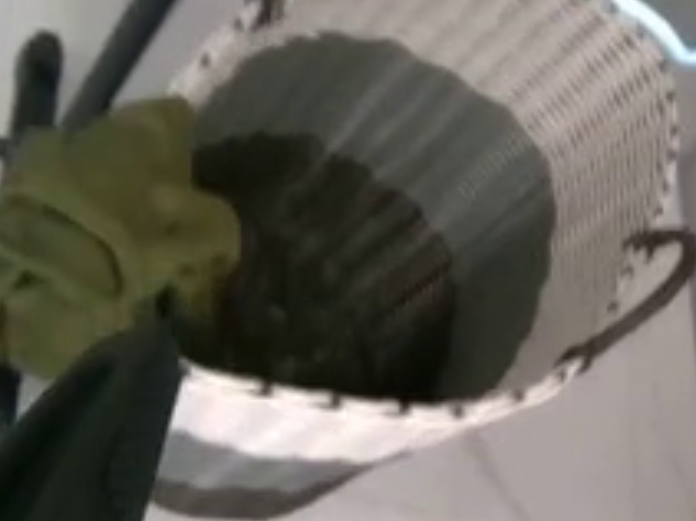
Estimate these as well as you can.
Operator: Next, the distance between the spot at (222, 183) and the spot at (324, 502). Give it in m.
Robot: Approximately 0.332m.
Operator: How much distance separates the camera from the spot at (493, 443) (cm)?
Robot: Approximately 121.4cm.
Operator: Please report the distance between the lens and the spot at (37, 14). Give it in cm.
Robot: Approximately 114.0cm.
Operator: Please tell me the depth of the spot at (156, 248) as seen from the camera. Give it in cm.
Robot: Approximately 57.2cm.
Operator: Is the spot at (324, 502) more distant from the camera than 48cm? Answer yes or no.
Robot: Yes.
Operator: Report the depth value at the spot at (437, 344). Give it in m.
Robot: Approximately 1.039m.
